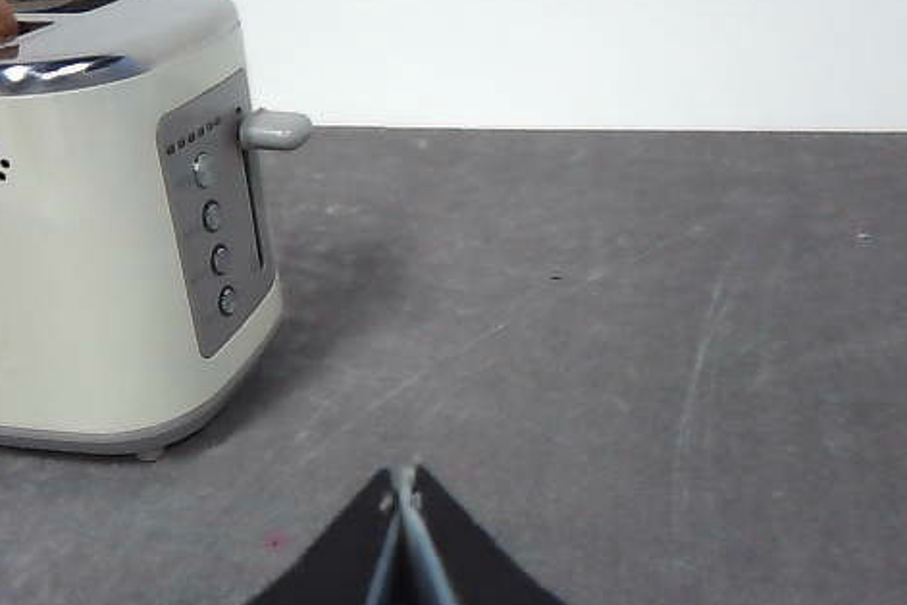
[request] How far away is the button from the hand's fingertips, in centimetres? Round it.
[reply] 27 cm
